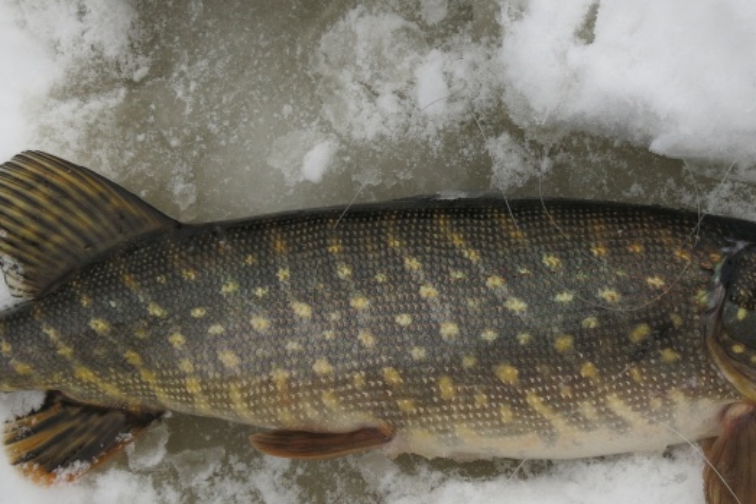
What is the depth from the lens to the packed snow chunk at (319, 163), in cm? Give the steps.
Edge pixels: (326, 138), (309, 182)
Actual span across the view ≈ 2.4 cm
Apparent span = √((326 − 309)² + (182 − 138)²) = 47 px
Focal length ≈ 1240 px
Depth = focal length × actual span / apparent span = 1240 × 2.4 / 47 = 63.3 cm
